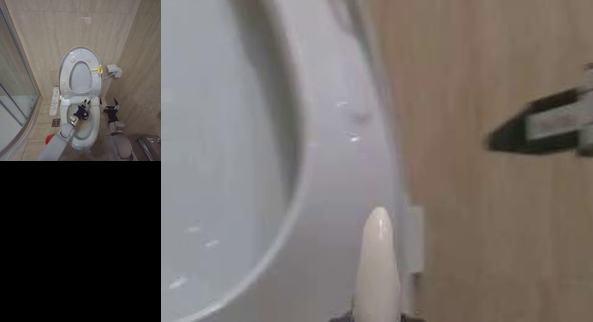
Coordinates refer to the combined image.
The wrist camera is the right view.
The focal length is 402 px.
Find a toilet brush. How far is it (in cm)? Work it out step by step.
Location: (376, 286)
Opposite edges: (355, 291), (401, 291)
Apparent span = 401 - 355 = 46 px
Real span ~ 2.1 cm
Distance from the camera = focal length * real span / apparent span = 402 * 2.1 / 46 = 18.4 cm
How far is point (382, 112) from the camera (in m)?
0.344
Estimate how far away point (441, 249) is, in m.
0.655
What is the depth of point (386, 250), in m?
0.190
